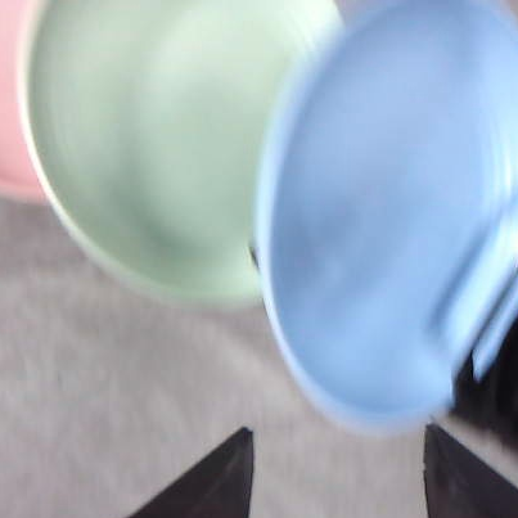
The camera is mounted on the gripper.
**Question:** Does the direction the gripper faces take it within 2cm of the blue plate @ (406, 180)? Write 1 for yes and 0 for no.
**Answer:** 0

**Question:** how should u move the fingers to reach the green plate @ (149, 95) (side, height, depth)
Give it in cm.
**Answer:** Roughly 10.0cm left, 6.5cm up and 22.9cm forward.

